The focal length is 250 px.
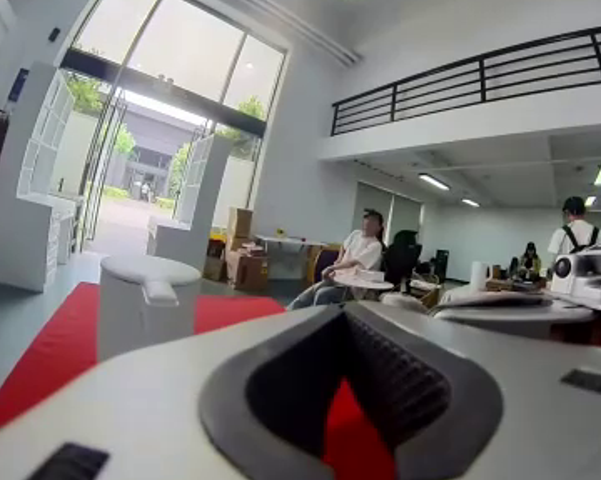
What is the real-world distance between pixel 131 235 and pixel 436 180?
522.8 cm

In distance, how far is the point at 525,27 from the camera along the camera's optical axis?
165.0cm

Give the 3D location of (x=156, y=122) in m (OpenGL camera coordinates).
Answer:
(-2.241, 1.675, -3.317)

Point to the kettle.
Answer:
(147, 305)

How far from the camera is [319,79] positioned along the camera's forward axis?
164.15 inches

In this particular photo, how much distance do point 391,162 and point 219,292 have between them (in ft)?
12.183

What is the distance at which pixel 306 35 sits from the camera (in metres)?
3.622

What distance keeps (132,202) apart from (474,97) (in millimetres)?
4940

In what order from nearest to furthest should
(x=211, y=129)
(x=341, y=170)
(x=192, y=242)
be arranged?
1. (x=192, y=242)
2. (x=211, y=129)
3. (x=341, y=170)

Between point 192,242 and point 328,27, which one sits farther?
point 328,27

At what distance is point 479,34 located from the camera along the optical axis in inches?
84.66

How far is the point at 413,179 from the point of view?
544.7cm

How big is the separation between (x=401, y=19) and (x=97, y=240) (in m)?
6.180

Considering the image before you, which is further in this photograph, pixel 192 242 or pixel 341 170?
pixel 341 170

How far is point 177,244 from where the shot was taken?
2641 mm

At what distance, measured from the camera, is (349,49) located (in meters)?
4.037

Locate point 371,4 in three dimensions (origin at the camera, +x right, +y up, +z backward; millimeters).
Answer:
(1243, 4366, -3280)

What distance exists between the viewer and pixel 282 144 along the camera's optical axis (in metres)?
4.036
